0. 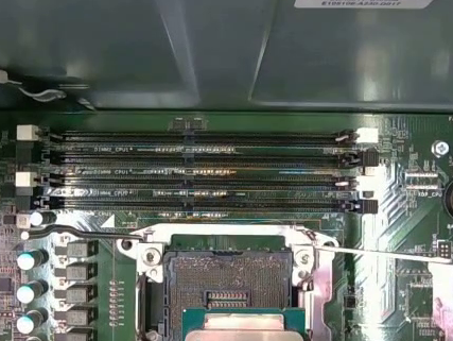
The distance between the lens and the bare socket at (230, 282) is 8 inches.
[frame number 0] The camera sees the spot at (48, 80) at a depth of 7 inches.
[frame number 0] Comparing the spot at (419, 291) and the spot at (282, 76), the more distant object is the spot at (419, 291).
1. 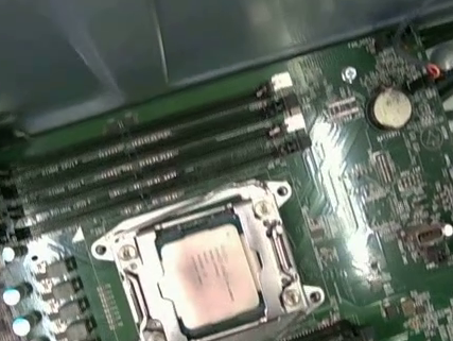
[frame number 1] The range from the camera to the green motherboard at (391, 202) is 9 inches.
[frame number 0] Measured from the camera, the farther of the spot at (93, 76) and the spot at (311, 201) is the spot at (311, 201).
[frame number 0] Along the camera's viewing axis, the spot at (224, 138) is 8 inches out.
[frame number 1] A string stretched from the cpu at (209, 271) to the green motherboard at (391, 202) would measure 4 inches.
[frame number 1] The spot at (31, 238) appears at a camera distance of 8 inches.
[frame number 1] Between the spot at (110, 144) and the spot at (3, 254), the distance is 3 inches.
